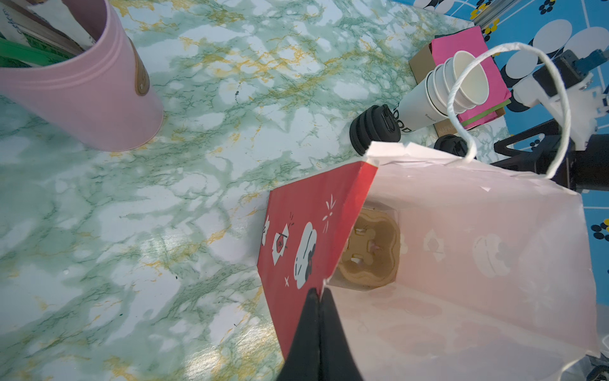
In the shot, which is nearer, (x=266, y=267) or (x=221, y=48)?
(x=266, y=267)

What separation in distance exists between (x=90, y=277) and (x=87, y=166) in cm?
12.4

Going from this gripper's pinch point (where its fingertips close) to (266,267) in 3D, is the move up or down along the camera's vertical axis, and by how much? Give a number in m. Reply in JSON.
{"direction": "down", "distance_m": 0.038}

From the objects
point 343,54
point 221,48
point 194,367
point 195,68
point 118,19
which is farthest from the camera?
point 343,54

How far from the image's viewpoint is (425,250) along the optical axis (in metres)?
0.30

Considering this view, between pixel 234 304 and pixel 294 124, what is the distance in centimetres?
27.8

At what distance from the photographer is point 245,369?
0.937ft

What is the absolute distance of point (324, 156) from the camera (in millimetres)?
394

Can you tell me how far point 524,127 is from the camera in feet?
2.21

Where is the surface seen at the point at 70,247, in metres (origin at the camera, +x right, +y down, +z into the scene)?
(-0.284, 0.076, 0.245)

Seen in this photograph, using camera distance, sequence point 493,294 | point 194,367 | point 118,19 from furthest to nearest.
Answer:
point 194,367 → point 493,294 → point 118,19

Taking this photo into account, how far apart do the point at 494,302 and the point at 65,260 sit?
1.534ft

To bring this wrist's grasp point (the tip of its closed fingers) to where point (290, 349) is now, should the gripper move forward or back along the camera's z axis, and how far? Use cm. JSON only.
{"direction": "back", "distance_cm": 3.2}

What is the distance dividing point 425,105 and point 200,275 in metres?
0.44

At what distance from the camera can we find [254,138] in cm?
35.1

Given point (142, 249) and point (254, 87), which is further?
point (254, 87)

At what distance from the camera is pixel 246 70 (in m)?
0.37

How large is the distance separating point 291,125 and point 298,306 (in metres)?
0.31

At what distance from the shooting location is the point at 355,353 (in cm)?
17.4

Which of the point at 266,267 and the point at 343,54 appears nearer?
the point at 266,267

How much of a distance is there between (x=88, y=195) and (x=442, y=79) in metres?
0.52

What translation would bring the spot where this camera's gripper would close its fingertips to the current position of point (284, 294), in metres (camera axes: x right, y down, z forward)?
(-0.021, 0.022, 0.046)

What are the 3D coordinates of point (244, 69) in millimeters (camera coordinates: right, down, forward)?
(-127, -172, 366)

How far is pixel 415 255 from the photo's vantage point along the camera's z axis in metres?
0.32

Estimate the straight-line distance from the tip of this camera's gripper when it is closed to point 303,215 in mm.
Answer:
59

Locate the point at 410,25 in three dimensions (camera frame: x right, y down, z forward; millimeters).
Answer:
(248, -378, 571)

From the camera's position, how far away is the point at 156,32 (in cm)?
32.3
